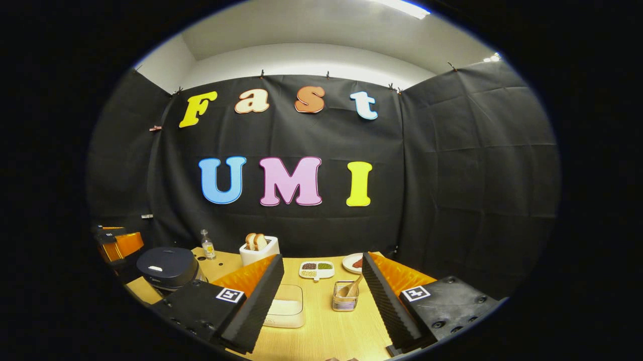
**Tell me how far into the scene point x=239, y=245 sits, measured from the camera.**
0.846 meters

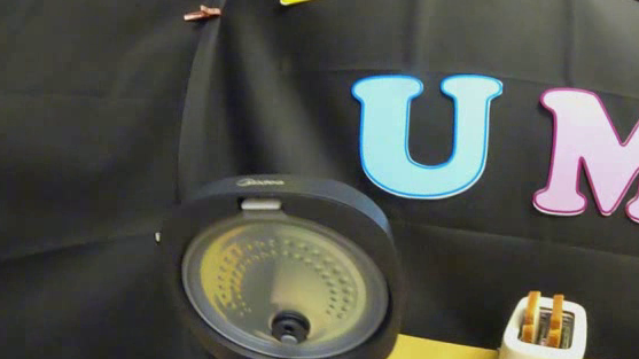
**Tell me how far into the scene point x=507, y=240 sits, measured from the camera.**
0.676 meters

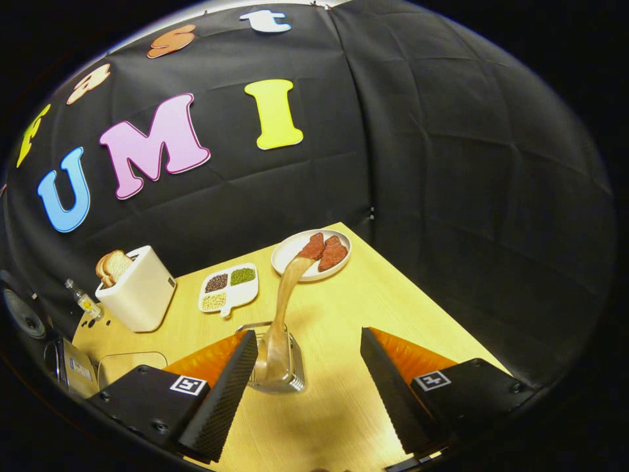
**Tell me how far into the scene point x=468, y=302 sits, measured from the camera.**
0.681 meters

